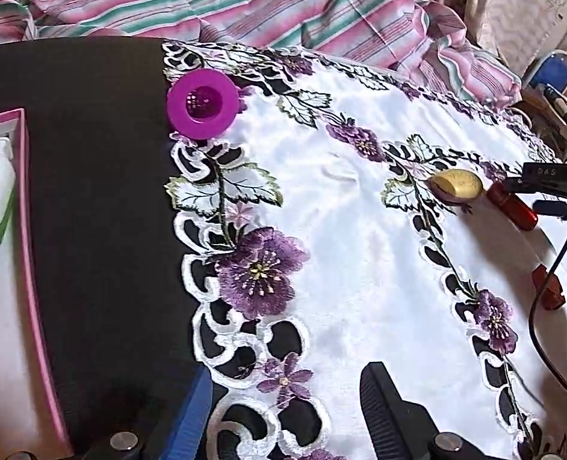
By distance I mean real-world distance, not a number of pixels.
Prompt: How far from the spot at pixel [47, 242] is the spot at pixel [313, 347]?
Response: Approximately 16.2 centimetres

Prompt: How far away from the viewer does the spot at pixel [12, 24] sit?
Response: Approximately 36.9 centimetres

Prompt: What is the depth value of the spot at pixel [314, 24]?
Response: Approximately 62.5 centimetres

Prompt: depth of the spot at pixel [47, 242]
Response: Approximately 18.1 centimetres

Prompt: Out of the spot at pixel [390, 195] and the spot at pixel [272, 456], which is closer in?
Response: The spot at pixel [272, 456]

